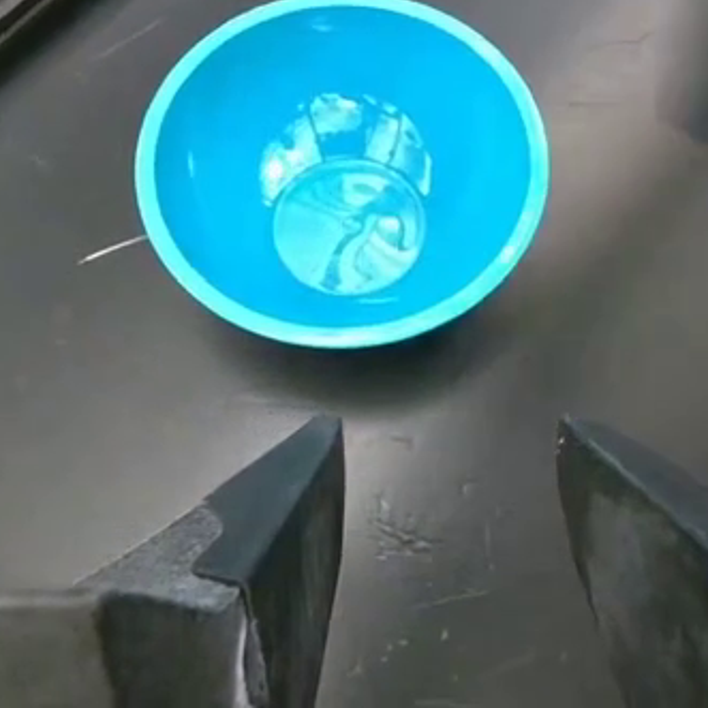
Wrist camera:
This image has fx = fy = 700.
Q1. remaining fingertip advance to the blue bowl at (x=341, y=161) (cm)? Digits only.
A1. 24

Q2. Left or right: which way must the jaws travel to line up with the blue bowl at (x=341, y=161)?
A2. left

